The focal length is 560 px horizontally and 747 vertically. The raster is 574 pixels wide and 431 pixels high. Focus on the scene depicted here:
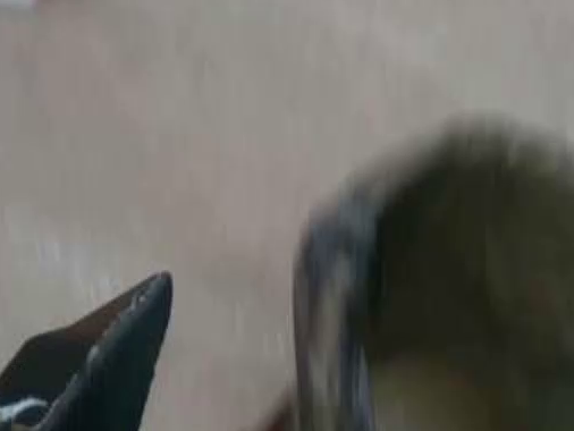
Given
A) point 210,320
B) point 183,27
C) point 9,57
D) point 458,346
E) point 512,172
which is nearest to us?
point 512,172

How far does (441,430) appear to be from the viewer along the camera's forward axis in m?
0.374

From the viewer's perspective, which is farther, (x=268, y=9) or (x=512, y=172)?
(x=268, y=9)

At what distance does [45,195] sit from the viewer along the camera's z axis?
1.533 feet

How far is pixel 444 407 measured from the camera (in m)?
0.376

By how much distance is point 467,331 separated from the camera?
0.362m

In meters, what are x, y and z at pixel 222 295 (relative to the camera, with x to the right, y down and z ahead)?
(-0.052, 0.051, 0.471)

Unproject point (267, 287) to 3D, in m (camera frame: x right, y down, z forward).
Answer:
(-0.016, 0.048, 0.489)

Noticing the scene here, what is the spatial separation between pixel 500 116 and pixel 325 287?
0.583 m

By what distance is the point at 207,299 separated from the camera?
46.4cm

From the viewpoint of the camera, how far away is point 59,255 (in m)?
0.445

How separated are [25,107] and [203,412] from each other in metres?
0.254

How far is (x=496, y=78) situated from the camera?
75.4 centimetres

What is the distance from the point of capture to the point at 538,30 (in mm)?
856

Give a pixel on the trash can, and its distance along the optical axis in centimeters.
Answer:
(473, 391), 37.5 centimeters

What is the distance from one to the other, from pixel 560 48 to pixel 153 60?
0.619 m

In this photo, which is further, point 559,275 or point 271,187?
point 271,187

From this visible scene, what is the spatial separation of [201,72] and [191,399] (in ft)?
0.897
